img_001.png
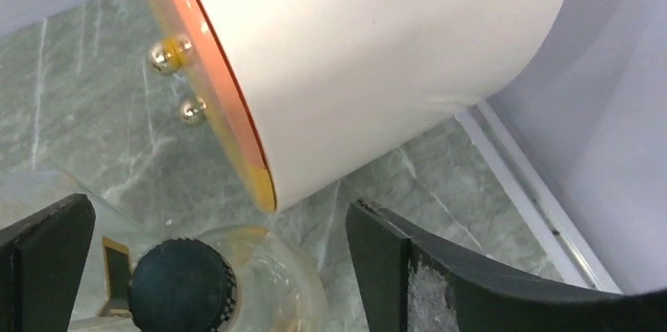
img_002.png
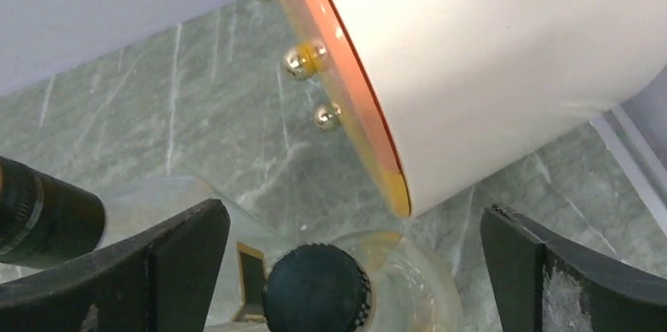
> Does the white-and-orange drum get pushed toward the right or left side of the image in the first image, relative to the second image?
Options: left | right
left
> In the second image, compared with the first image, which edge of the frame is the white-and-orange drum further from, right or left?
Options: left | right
left
